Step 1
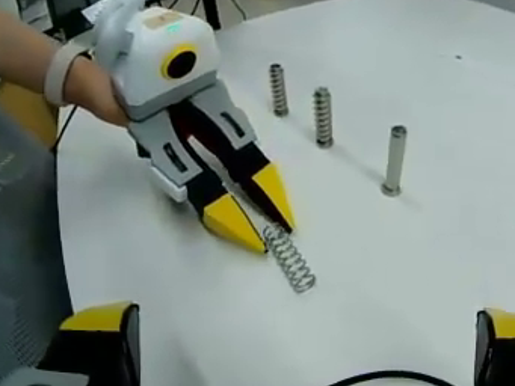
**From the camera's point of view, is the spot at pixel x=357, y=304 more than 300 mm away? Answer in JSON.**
{"estimate": false}

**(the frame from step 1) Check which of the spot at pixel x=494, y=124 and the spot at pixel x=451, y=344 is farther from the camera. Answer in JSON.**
{"estimate": "spot at pixel x=494, y=124"}

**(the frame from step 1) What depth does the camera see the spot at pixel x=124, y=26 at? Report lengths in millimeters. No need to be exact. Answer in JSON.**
{"estimate_mm": 176}

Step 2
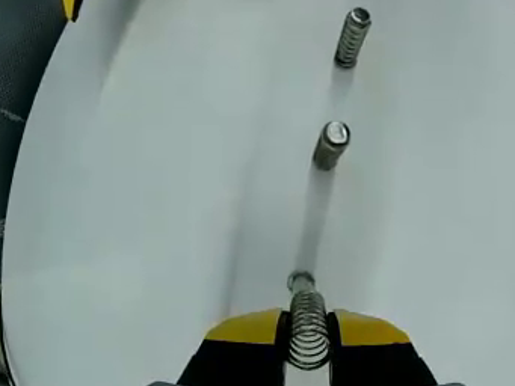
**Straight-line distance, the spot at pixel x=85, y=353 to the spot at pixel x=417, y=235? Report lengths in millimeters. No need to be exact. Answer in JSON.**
{"estimate_mm": 267}

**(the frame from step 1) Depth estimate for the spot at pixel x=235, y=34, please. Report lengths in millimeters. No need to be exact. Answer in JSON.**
{"estimate_mm": 625}

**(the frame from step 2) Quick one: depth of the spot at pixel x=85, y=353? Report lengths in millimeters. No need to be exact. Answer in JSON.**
{"estimate_mm": 206}

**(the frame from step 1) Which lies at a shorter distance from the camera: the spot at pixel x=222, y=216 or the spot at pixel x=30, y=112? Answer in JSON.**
{"estimate": "spot at pixel x=222, y=216"}

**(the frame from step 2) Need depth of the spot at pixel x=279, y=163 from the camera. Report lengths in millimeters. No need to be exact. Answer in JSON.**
{"estimate_mm": 210}

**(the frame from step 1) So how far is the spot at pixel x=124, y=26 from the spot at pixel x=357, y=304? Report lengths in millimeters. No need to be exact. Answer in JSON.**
{"estimate_mm": 230}

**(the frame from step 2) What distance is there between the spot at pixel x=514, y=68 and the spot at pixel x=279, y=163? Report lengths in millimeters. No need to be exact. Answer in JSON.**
{"estimate_mm": 232}

